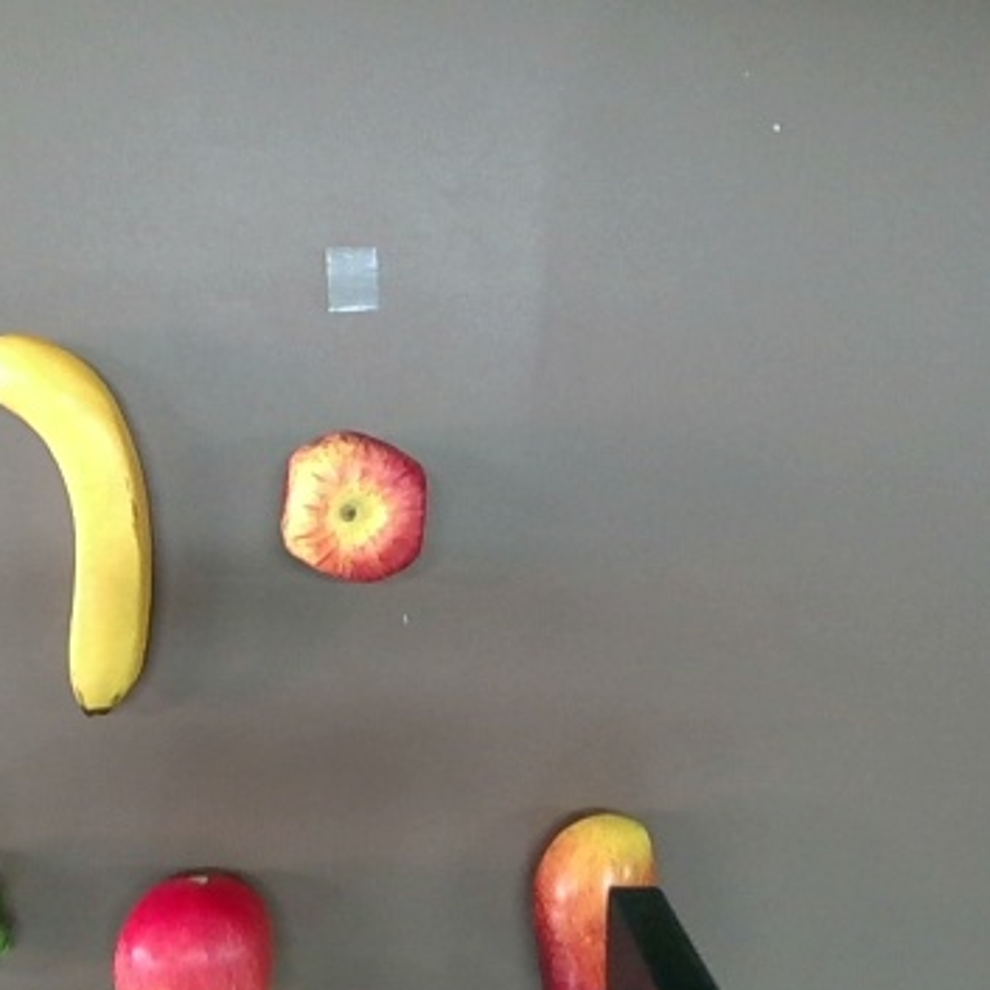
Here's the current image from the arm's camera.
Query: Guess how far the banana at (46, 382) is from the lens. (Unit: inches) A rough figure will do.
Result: 19 in
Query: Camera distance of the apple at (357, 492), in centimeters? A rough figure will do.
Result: 48 cm
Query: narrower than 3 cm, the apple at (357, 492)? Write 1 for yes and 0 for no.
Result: 0
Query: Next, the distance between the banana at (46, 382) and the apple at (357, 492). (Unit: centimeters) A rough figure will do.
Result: 15 cm
